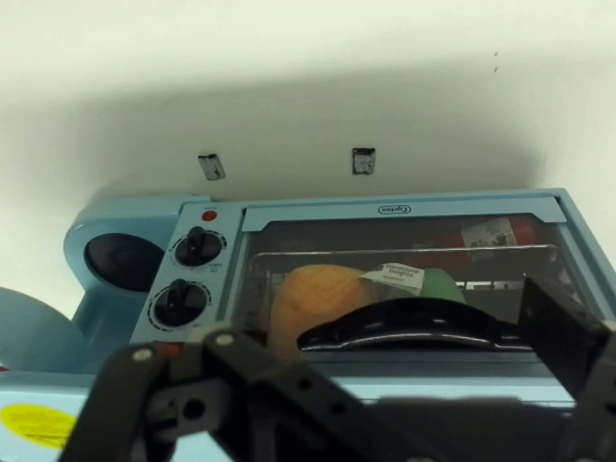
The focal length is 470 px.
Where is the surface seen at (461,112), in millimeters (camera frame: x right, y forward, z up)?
(120, 372, 93)

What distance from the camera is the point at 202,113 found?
385mm

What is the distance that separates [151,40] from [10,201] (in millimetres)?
244

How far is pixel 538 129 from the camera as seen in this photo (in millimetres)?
379

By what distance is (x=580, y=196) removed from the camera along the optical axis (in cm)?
42.3

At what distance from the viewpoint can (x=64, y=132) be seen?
0.406 metres

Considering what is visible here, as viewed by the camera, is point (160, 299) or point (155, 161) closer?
point (160, 299)

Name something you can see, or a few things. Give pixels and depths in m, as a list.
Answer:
- knob panel [187,276]: 0.349 m
- black handle [408,323]: 0.262 m

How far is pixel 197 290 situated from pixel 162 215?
0.103 m

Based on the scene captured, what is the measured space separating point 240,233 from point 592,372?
30.8cm

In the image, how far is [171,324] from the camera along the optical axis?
318 mm

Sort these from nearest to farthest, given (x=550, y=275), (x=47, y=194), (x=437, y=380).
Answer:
(x=437, y=380) < (x=550, y=275) < (x=47, y=194)

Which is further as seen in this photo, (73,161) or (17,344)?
(73,161)

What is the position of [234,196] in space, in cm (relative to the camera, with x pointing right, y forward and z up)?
(-7.0, 44.4, 3.2)

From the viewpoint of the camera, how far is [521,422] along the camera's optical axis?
0.091 meters

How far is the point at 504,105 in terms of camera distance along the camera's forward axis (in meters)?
0.366

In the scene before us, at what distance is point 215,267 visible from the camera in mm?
352

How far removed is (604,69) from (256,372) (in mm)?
363
